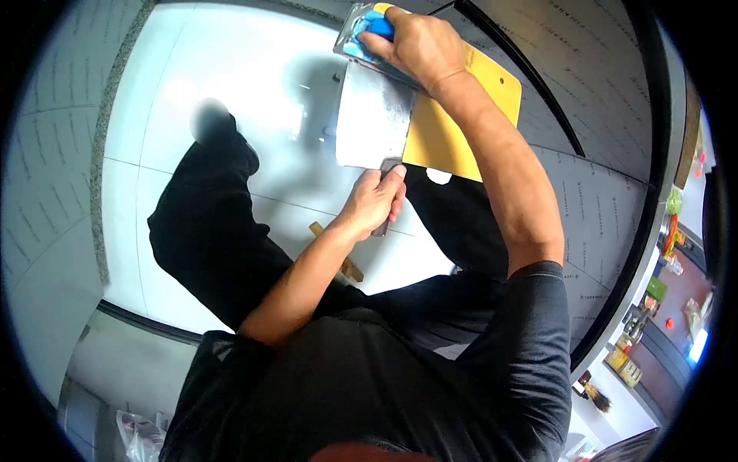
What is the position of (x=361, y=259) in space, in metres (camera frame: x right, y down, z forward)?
(-0.003, 0.141, 1.003)

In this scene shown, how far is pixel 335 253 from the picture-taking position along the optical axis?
32.6 cm

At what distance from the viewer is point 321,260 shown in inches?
12.68

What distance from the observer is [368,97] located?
297 mm

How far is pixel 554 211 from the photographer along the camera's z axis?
0.198 meters

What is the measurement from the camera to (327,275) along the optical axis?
1.108ft

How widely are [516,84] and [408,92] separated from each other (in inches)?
11.50

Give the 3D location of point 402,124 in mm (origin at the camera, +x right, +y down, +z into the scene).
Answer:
(60, -153, 329)

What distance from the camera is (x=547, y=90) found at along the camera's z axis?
37.0 cm

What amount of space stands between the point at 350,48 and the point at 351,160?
6.47 inches

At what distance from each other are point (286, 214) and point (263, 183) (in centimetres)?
13.5

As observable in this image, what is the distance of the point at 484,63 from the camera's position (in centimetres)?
32.7

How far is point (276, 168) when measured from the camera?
694 millimetres

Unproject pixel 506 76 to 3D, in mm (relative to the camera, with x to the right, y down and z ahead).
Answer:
(300, -313, 349)

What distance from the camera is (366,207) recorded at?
0.312 m
